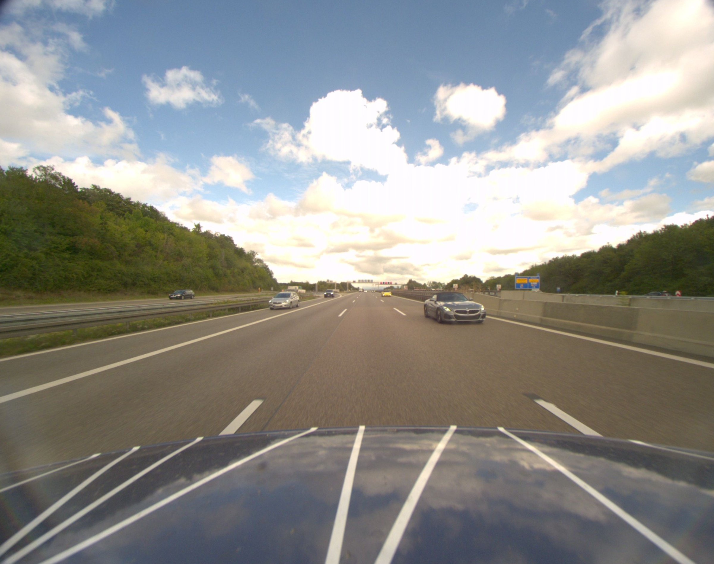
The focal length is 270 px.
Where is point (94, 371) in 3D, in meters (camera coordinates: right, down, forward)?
(-5.79, 1.98, 6.04)

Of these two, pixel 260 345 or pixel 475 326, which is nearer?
pixel 260 345

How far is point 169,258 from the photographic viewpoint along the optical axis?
195 ft

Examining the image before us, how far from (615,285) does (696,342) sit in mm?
85053

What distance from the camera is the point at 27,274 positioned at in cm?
2781

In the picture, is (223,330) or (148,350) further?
(223,330)

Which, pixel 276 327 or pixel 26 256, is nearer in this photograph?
pixel 276 327

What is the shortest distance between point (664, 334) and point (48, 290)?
47.6 metres

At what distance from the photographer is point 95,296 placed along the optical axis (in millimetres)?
34828

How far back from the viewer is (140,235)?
2245 inches

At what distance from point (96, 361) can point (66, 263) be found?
39.4m

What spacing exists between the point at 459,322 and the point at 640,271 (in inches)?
3071

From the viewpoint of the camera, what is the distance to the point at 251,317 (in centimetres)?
1700

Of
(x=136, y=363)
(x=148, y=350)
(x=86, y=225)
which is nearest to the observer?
(x=136, y=363)

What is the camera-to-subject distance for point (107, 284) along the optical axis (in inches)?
1461

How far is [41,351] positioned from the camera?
314 inches

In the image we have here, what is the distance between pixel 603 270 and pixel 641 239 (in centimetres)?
1091

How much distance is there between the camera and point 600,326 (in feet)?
25.5

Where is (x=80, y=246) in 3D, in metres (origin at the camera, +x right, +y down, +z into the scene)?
(-35.93, -4.56, 36.14)

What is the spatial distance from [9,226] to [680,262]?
4112 inches

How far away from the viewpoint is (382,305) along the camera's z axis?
26011mm

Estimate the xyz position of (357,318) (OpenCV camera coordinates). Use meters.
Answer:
(0.07, 2.06, 14.82)

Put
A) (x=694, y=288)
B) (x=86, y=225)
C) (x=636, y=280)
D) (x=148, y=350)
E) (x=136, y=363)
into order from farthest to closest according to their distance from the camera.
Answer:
(x=636, y=280) > (x=694, y=288) > (x=86, y=225) > (x=148, y=350) > (x=136, y=363)
